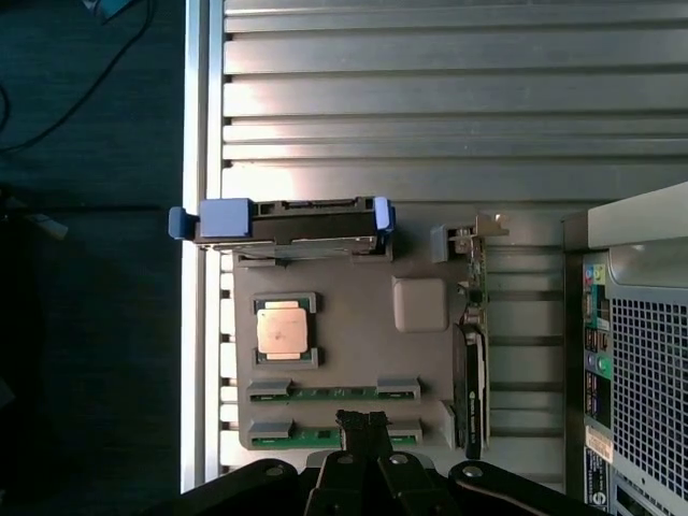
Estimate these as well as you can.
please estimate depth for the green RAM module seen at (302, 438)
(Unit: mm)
Approx. 353 millimetres
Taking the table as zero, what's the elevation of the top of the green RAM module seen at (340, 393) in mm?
Approx. 30 millimetres
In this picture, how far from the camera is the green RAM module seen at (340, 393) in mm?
Approx. 358 millimetres
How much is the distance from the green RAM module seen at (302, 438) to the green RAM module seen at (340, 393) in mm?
Approx. 48 millimetres
